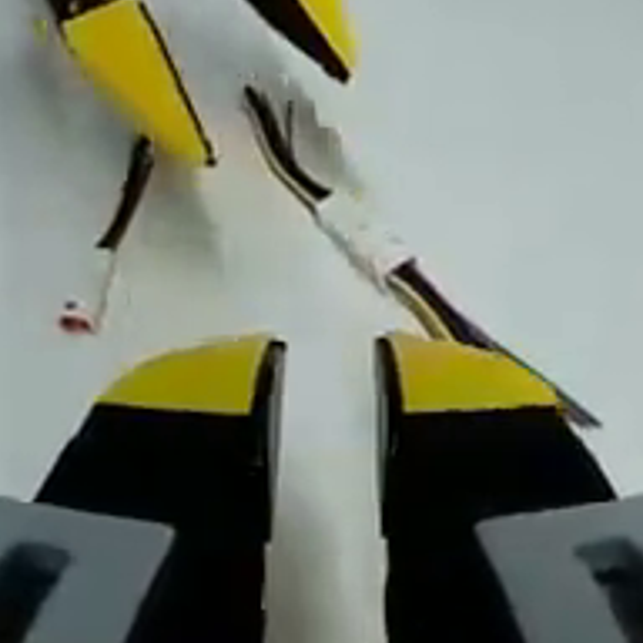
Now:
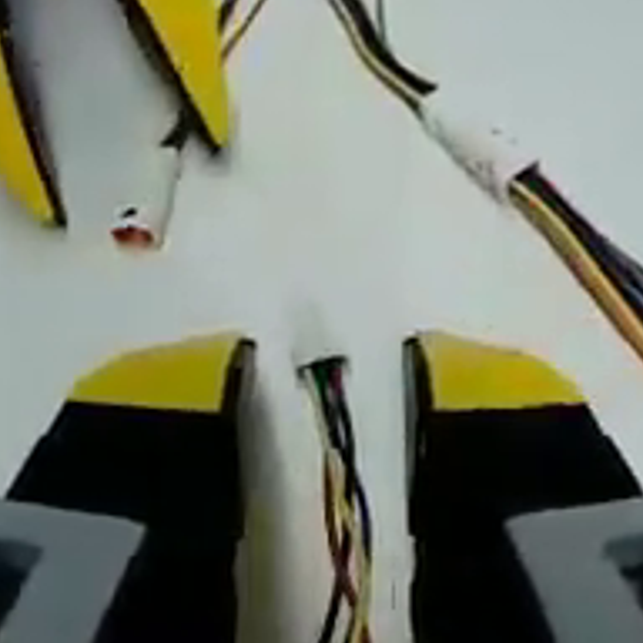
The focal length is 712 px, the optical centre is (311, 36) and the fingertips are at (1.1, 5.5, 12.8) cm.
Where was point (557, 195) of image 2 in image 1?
[429, 287]
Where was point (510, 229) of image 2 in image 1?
[390, 314]
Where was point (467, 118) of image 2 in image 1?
[357, 219]
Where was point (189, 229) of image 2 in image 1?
[124, 315]
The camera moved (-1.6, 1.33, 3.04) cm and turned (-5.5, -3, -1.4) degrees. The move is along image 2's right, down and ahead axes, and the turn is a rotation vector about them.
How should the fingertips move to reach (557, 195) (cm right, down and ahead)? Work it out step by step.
Match in image 1: (429, 287)
Lens distortion: too large to triangulate
Depth ~ 14.9 cm
Right of the camera ~ 5.5 cm
Down from the camera ~ 3.6 cm
Offset = (right, down, depth) - fingertips = (5.5, 3.6, 14.9) - (1.1, 5.5, 12.8) = (4.4, -1.9, 2.1) cm
Between the fingers? no
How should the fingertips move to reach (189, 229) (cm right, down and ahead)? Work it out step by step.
Match in image 1: (124, 315)
Lens distortion: too large to triangulate
Depth ~ 15.9 cm
Right of the camera ~ -2.8 cm
Down from the camera ~ 4.5 cm
Offset = (right, down, depth) - fingertips = (-2.8, 4.5, 15.9) - (1.1, 5.5, 12.8) = (-3.9, -1.0, 3.1) cm
Between the fingers? no
